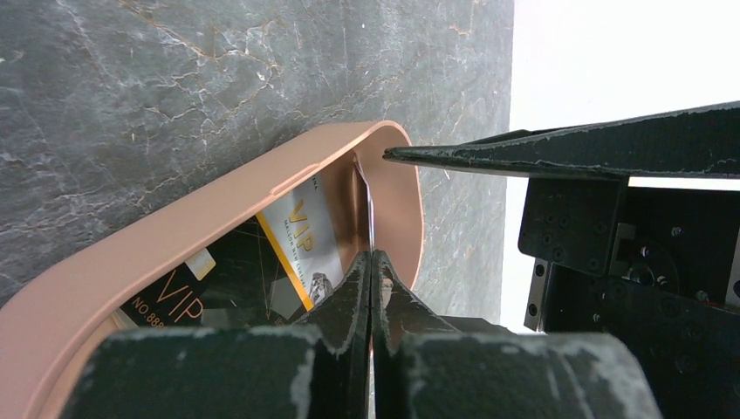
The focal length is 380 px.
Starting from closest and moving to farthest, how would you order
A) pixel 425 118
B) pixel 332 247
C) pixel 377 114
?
pixel 332 247, pixel 377 114, pixel 425 118

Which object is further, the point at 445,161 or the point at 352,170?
the point at 352,170

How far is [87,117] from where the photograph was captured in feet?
0.35

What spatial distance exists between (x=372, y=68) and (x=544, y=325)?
0.18 metres

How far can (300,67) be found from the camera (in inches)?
7.29

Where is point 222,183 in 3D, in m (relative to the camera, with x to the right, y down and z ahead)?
(-0.056, -0.010, 0.137)

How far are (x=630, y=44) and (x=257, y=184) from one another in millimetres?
704

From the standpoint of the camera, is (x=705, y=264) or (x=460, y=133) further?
(x=460, y=133)

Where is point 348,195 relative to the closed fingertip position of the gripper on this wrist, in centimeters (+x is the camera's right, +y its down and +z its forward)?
(-1.4, -2.7, 7.1)

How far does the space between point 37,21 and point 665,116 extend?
0.18 metres

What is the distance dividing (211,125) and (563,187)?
150mm

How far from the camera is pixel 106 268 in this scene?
3.71 inches

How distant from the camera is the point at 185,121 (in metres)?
0.13

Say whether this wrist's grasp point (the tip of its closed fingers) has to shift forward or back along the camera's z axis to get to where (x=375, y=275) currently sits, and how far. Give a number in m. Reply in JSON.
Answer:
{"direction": "back", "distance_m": 0.037}

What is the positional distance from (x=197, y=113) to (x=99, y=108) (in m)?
0.03

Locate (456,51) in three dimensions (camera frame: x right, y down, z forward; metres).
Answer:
(0.083, -0.165, 0.389)

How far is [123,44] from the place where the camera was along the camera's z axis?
114 millimetres

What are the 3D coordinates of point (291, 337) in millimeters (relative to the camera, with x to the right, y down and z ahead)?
(-7, 11, 33)

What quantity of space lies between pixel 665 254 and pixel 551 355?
0.465 ft

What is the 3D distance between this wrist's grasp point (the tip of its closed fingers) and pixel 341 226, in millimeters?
74

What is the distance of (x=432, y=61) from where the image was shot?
0.33 metres

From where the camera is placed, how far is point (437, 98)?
35.2 centimetres

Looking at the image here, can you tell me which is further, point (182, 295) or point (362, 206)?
point (362, 206)

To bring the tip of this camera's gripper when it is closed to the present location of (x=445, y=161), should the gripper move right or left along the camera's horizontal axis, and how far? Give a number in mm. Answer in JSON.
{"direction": "right", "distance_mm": 28}

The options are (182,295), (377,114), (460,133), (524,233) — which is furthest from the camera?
(460,133)

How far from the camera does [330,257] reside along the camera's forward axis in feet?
0.70

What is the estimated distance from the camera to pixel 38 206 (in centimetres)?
10.0
